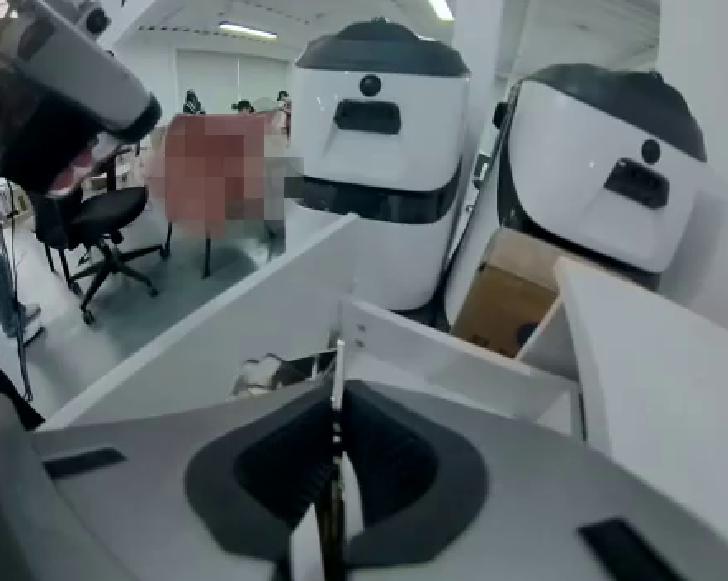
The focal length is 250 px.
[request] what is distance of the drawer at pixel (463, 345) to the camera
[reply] 269 millimetres
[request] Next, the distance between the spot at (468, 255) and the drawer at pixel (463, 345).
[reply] 562 millimetres
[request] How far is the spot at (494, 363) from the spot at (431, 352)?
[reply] 71 millimetres
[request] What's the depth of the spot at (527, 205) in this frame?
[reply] 504 millimetres
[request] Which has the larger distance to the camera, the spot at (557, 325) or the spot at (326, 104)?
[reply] the spot at (326, 104)
